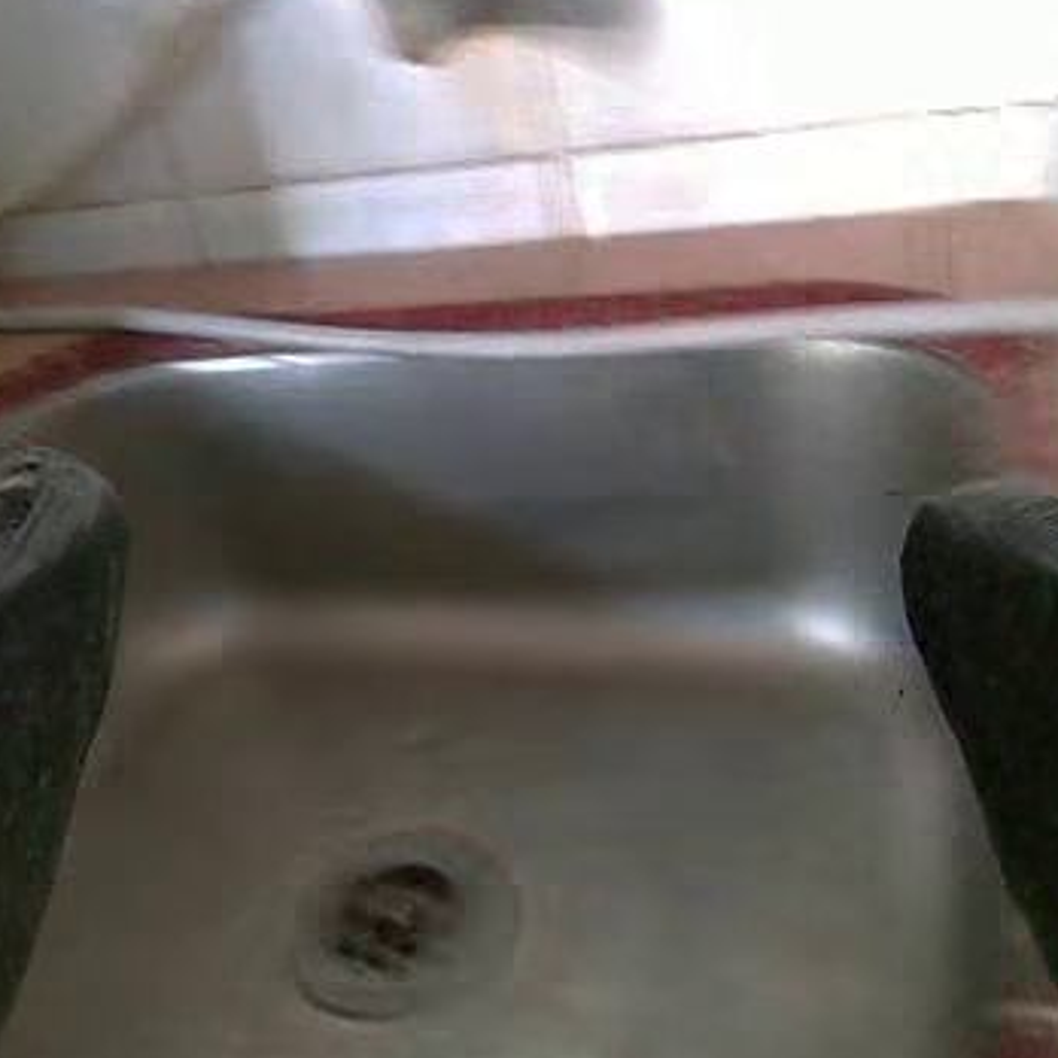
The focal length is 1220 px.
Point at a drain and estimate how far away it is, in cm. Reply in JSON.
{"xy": [405, 925], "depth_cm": 43.4}
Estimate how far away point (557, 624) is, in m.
0.519
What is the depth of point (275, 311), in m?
0.537
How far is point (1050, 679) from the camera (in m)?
0.080
